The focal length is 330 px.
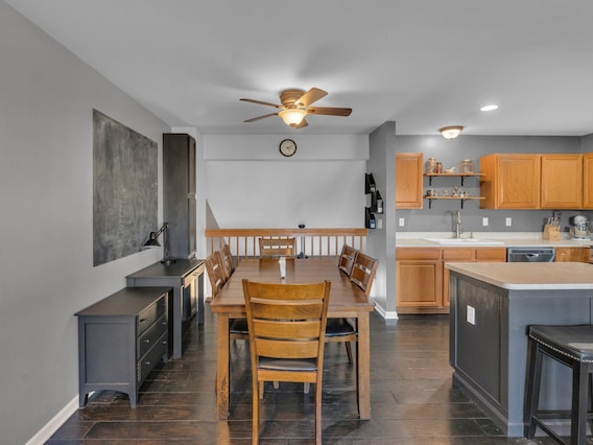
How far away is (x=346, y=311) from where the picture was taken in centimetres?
212

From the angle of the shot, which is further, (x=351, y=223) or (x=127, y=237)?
(x=351, y=223)

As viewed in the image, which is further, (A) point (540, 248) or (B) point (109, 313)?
(A) point (540, 248)

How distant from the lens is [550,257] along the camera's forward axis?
3.39 metres

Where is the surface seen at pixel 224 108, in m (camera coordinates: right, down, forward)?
(-0.77, -1.22, 3.52)

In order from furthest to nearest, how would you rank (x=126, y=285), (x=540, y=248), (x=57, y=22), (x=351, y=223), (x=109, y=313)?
(x=351, y=223)
(x=540, y=248)
(x=126, y=285)
(x=109, y=313)
(x=57, y=22)

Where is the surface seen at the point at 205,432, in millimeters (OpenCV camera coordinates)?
(-563, 1291, 2026)

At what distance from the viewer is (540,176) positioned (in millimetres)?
4652

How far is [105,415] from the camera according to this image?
219 cm

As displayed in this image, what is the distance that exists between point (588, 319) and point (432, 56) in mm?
1970

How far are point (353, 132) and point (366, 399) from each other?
140 inches

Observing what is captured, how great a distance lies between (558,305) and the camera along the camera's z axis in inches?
82.7

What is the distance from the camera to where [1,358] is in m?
1.62

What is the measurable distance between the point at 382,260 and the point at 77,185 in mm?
3386

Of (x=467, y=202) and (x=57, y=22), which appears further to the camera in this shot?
(x=467, y=202)

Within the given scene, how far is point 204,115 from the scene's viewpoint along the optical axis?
382cm

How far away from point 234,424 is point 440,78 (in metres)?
3.02

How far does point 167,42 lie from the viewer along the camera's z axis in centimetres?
211

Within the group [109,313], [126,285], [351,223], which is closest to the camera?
[109,313]

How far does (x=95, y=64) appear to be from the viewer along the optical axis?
241 cm

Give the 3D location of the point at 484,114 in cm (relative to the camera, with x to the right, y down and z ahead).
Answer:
(213, -123, 386)

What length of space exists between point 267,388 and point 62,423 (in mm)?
1360

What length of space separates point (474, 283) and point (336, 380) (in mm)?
1272
